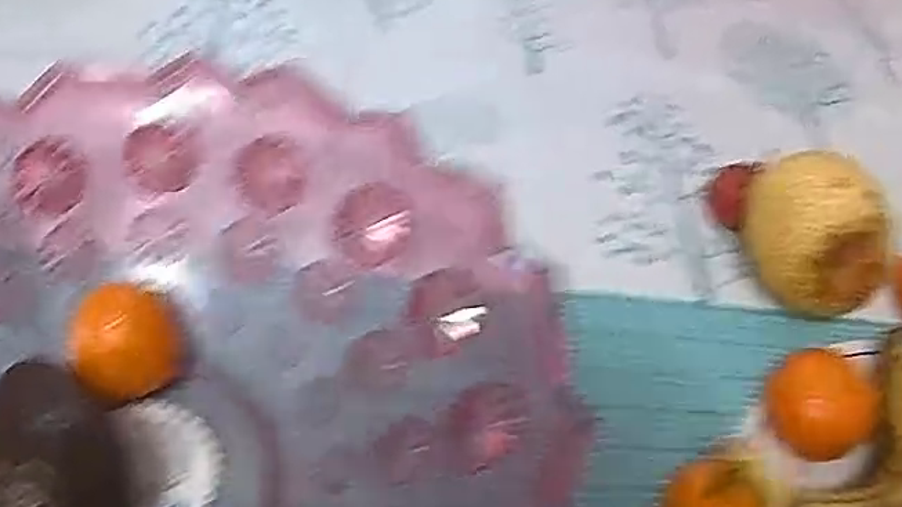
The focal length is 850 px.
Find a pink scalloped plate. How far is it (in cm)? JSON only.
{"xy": [395, 503], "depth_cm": 26.6}
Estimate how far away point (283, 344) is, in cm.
30.8
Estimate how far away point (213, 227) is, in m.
0.32
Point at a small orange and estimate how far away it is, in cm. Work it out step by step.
Pixel: (126, 340)
Edges: (102, 285), (148, 396)
Span in the image = √((148 − 102)² + (396 − 285)²) = 120 px
True span ≈ 4.1 cm
Depth = focal length × true span / span in the image = 850 × 4.1 / 120 = 29.0 cm
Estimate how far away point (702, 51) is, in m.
0.43
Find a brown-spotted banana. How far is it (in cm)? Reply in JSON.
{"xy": [865, 489], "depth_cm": 26.8}
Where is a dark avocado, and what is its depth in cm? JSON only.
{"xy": [43, 496], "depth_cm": 23.3}
